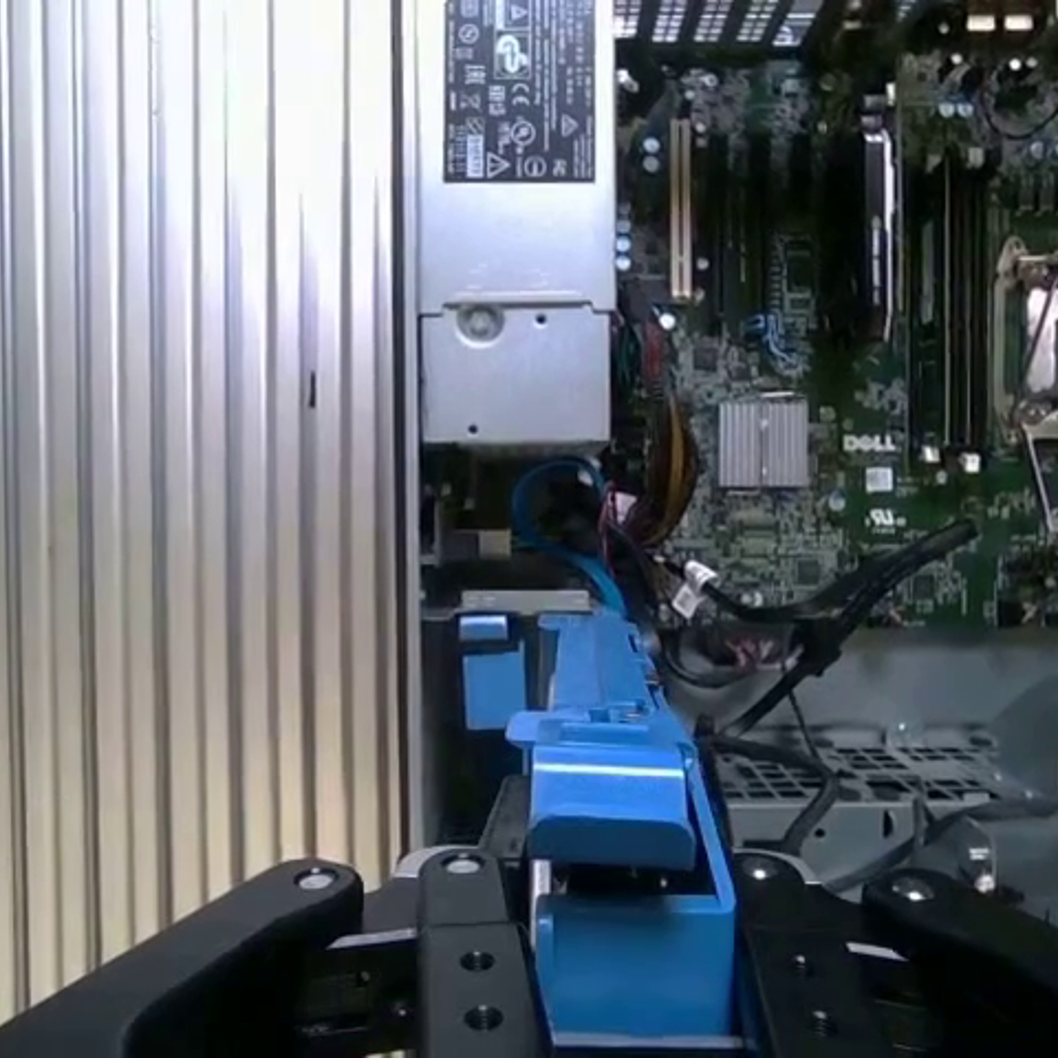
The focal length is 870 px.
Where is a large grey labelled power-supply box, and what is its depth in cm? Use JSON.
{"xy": [514, 120], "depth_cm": 28.3}
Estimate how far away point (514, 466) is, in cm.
36.9
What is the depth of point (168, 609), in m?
0.457
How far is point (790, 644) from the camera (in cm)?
43.2
